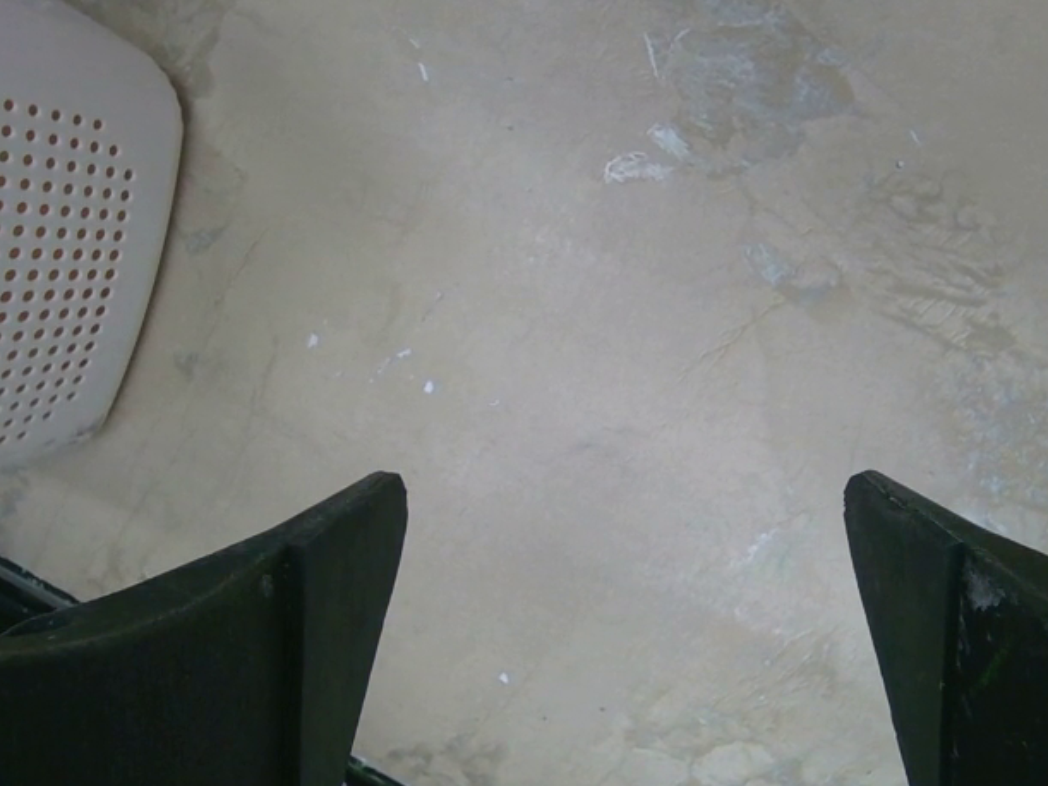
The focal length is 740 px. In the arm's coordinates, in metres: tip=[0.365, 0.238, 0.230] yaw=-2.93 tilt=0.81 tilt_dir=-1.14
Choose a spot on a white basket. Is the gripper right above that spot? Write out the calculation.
White basket: pixel (33, 107)
Spot straight below the gripper: (726, 388)
Gap right in the image ≈ -0.284 m
Gap up in the image ≈ 0.123 m
Image right, in the arm's axes = (cos(yaw), sin(yaw)) = (cos(-2.93), sin(-2.93)) = (-0.978, -0.210)
Image up, in the arm's axes = (-sin(yaw), cos(yaw)) = (0.210, -0.978)
Move = gap right × image right + gap up × image up = -0.284 × (-0.978, -0.210) + 0.123 × (0.210, -0.978) = (0.304, -0.061) m
Target = tip + move = (0.365, 0.238) + (0.304, -0.061) = (0.669, 0.177) m
Length of the move = √(0.304² + (-0.061)²) = 0.310 m
Lined up (within 0.02 m)? 0.310 ≥ 0.02, so no
